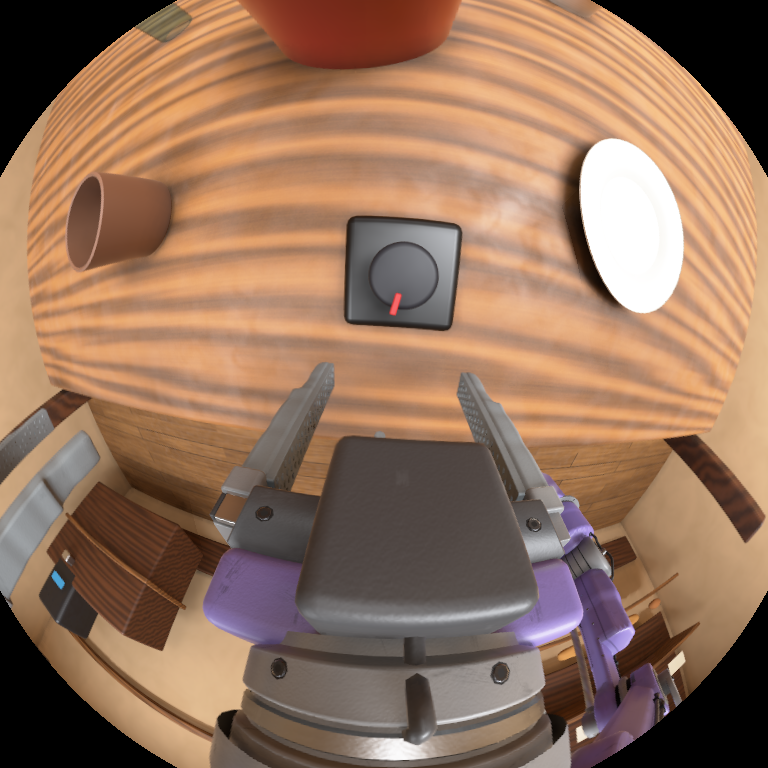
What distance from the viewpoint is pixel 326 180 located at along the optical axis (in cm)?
15.9

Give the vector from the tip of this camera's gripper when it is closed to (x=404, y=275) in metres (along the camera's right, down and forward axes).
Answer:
(0.004, -0.063, -0.019)

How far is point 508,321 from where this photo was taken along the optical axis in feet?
0.674

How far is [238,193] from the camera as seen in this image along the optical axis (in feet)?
0.525

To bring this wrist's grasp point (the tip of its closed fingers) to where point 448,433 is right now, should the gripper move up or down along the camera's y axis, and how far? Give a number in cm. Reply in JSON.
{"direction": "down", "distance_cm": 5.4}

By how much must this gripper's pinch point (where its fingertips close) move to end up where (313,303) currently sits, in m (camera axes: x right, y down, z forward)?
(-0.067, -0.064, 0.038)

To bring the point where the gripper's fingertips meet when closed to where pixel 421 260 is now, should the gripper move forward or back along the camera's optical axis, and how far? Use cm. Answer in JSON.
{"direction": "back", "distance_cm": 2.3}

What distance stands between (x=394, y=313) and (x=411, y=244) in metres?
0.044

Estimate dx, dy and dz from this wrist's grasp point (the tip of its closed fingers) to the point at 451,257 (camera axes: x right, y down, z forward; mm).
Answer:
(42, -92, 9)

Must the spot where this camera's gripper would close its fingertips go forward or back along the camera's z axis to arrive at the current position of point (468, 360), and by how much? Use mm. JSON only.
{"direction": "forward", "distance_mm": 55}

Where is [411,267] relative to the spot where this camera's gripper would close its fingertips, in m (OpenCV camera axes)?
(0.008, -0.067, -0.021)

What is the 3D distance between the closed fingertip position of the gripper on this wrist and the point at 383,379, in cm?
6.7

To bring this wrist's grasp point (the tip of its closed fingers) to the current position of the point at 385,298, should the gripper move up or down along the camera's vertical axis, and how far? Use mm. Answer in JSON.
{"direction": "up", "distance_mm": 50}

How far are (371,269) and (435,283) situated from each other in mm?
40

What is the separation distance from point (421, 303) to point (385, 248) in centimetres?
4.1

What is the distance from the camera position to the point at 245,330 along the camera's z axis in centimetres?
21.8

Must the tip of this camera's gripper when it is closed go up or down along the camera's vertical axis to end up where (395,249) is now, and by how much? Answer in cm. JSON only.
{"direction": "up", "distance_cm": 7.7}

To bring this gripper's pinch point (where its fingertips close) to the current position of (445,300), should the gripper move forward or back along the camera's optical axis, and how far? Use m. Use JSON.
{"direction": "forward", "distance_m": 0.024}

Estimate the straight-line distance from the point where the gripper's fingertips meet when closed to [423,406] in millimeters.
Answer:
87

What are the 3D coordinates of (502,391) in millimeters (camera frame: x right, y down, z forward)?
(114, 7, 236)
